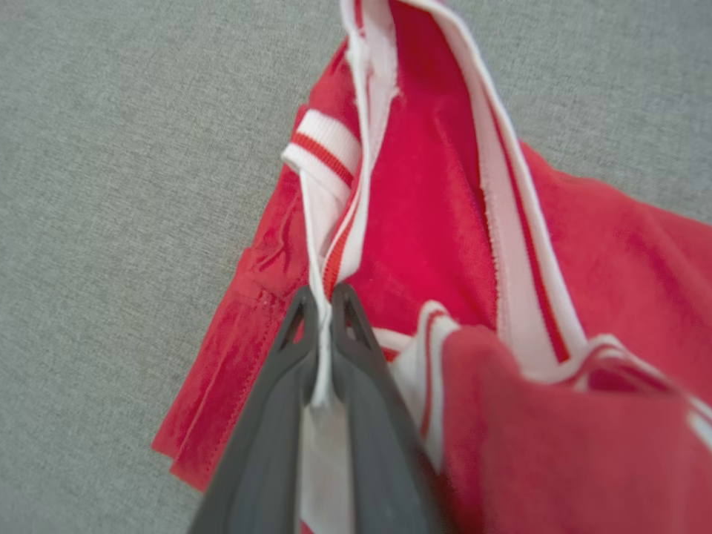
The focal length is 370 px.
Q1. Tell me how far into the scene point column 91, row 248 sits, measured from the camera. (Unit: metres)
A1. 0.146 m

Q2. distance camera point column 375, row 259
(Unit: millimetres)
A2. 135 mm

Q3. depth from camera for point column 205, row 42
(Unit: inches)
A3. 6.4 in

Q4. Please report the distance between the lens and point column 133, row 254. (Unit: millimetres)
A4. 145 mm

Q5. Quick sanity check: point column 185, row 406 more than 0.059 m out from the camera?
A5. yes

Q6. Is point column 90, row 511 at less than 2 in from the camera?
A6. no

